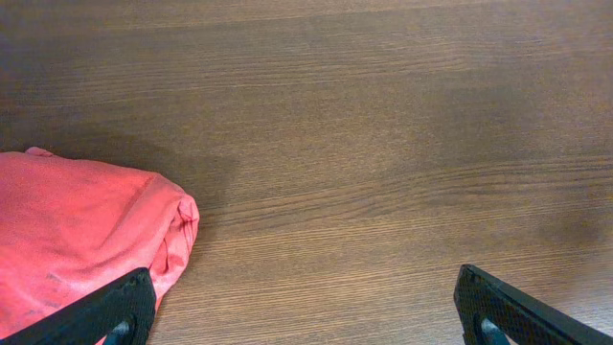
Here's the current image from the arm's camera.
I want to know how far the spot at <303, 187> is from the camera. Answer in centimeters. 33.3
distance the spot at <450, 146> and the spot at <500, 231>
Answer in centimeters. 10.5
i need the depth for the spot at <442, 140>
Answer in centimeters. 35.7
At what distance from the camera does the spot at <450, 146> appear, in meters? 0.355
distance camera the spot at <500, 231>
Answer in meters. 0.324
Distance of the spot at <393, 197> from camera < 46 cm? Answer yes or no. Yes.
